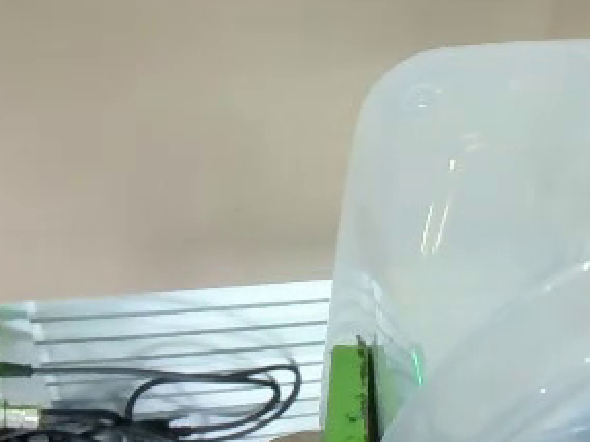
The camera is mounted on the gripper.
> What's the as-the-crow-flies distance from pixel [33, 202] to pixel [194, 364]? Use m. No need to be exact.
0.36 m
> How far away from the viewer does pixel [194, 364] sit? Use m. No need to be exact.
0.69 m
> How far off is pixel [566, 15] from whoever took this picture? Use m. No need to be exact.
0.34 m
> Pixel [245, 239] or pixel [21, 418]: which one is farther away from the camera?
pixel [21, 418]
